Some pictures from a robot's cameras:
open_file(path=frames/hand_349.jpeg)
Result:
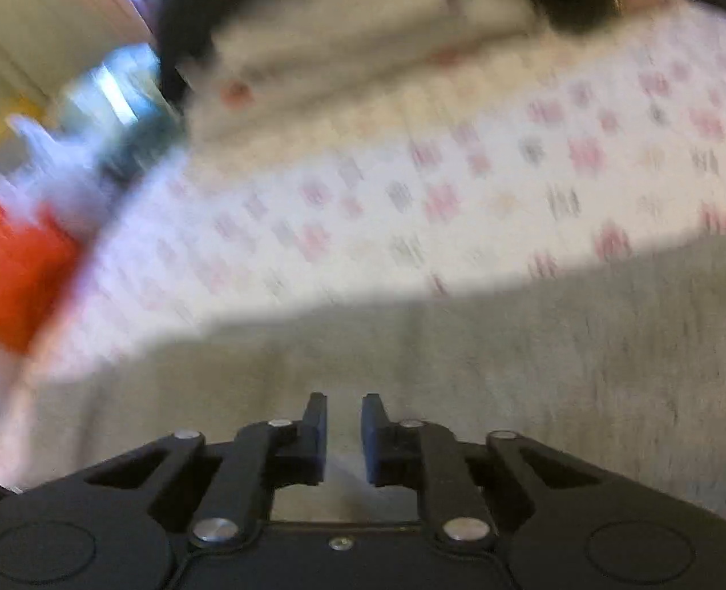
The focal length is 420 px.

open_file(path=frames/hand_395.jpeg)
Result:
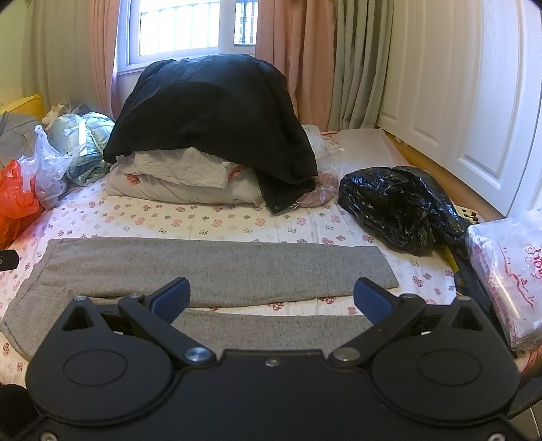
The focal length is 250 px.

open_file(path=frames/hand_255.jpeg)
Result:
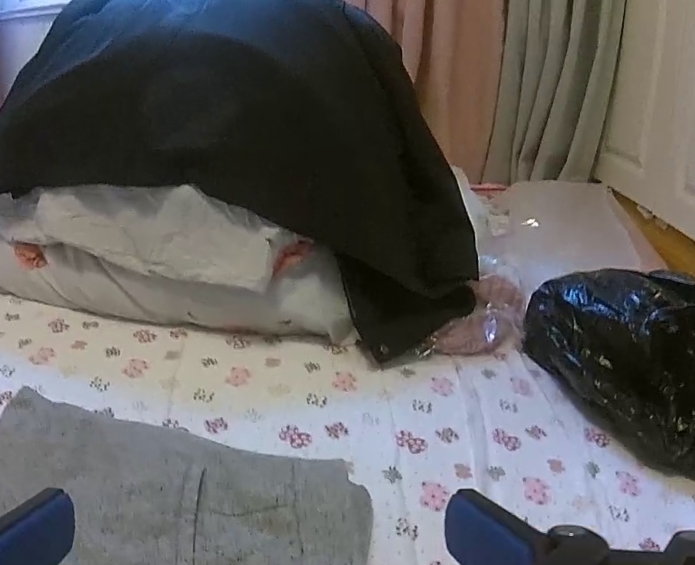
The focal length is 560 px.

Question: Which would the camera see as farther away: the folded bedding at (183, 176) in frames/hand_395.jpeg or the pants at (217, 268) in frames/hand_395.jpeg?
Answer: The folded bedding lies farther out.

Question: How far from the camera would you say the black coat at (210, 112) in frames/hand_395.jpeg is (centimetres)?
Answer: 61.1 centimeters or so.

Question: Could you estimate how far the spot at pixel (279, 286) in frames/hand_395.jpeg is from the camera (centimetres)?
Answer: Its depth is about 46.9 centimeters.

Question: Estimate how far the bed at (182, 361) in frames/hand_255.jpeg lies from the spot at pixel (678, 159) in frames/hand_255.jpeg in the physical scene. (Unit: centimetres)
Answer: About 103.0 centimeters.

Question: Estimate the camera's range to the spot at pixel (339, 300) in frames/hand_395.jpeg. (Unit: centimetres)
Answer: 44.9 centimeters or so.

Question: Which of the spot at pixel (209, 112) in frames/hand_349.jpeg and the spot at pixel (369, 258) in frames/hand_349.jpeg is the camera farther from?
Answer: That's the spot at pixel (209, 112) in frames/hand_349.jpeg.

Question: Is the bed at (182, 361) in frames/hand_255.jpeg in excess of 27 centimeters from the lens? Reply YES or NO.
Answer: YES

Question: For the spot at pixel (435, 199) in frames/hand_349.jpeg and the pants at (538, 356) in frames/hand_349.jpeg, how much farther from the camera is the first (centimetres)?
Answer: My estimate is 13.5 centimeters.

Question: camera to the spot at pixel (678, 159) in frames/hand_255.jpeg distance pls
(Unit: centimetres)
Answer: The camera is 101.8 centimeters from the spot at pixel (678, 159) in frames/hand_255.jpeg.

